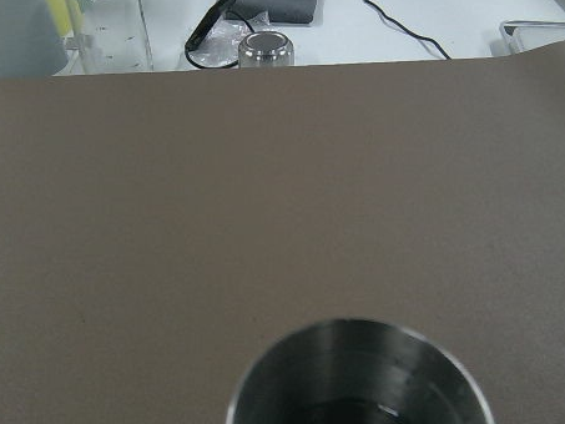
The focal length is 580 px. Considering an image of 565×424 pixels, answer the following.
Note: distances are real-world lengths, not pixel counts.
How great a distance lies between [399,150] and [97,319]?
0.200 meters

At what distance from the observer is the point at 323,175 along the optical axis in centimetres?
33.9

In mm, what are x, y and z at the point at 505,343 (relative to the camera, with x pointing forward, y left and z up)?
(251, -96, -57)

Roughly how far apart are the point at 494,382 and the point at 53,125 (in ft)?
1.004

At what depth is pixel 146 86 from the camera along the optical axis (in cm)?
41.7

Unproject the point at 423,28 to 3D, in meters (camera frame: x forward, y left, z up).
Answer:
(0.717, -0.176, 0.229)

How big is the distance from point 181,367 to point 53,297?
76mm

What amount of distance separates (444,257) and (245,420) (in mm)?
198

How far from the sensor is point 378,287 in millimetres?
276

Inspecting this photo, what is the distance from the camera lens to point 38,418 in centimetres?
23.0

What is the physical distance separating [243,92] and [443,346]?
0.768 feet

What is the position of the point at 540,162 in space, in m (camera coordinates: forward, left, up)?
(0.344, -0.154, 0.029)

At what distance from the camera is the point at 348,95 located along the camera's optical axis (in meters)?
0.404

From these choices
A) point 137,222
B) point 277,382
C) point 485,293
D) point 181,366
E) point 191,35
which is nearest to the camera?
point 277,382

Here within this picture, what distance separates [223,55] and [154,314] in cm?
44.6

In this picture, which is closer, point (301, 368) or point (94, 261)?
point (301, 368)

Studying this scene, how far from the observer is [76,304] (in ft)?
0.891

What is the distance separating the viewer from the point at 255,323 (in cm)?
26.2

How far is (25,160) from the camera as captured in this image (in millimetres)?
355

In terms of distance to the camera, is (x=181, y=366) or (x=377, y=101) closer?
(x=181, y=366)

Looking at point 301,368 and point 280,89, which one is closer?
point 301,368

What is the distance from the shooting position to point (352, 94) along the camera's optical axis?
1.331ft

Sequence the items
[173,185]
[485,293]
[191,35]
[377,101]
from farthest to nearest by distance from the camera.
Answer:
1. [191,35]
2. [377,101]
3. [173,185]
4. [485,293]
